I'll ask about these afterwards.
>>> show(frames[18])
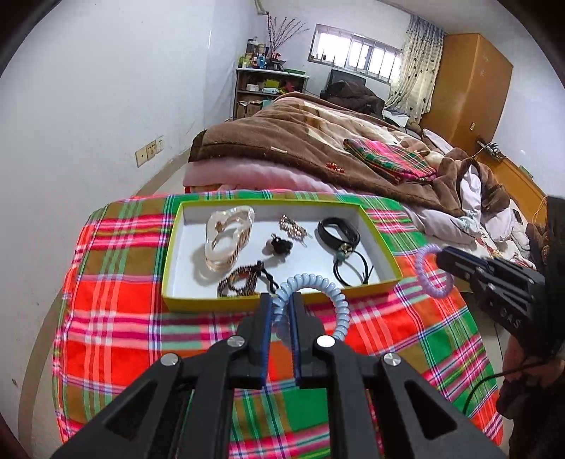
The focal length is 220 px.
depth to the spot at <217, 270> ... 0.240 metres
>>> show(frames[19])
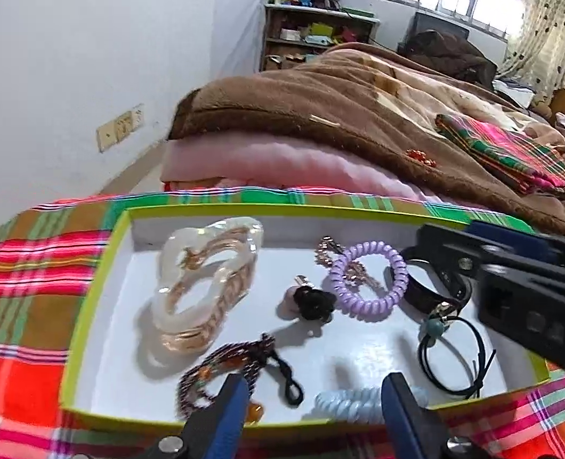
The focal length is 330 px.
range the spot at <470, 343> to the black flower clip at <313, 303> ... 0.121 metres
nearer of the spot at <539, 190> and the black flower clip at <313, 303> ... The black flower clip at <313, 303>
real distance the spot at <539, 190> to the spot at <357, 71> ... 0.486 metres
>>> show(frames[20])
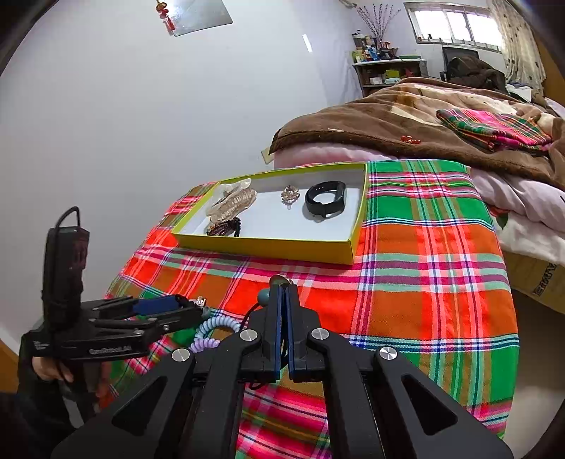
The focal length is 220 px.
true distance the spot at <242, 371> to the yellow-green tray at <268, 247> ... 0.170 metres
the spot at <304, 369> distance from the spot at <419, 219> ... 0.214 metres
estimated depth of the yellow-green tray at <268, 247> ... 0.231 metres
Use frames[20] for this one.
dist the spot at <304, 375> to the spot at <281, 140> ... 0.592 metres
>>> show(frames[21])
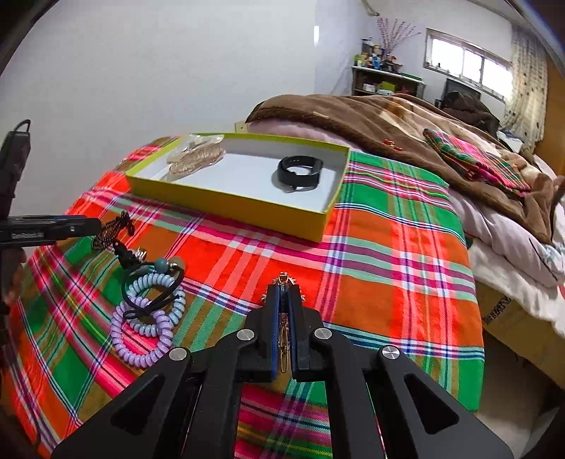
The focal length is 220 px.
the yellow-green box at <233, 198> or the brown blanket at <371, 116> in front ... The yellow-green box
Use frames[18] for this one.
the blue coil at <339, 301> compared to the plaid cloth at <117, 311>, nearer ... The blue coil
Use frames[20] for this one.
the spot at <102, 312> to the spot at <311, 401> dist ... 0.211 metres
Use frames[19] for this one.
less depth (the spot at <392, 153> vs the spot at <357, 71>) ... The spot at <392, 153>
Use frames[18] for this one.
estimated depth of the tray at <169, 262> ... 0.217 metres
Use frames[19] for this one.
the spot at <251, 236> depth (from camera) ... 0.197 metres
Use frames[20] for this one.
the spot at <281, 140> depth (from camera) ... 0.564 metres
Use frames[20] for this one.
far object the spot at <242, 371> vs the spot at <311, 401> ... The spot at <311, 401>
